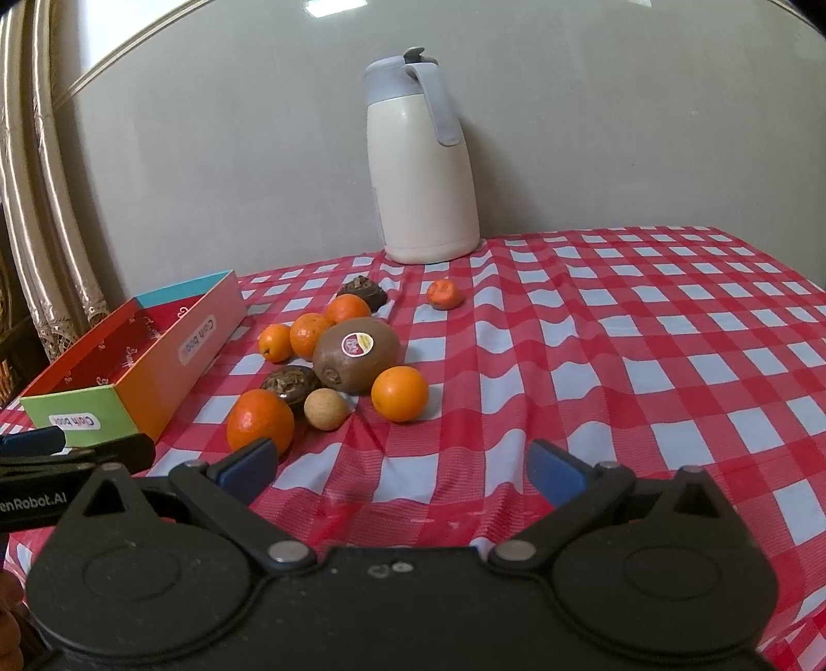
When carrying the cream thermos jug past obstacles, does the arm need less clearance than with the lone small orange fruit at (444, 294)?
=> no
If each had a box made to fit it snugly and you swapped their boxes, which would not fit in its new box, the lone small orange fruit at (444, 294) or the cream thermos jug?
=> the cream thermos jug
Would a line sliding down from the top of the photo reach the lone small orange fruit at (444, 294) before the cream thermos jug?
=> no
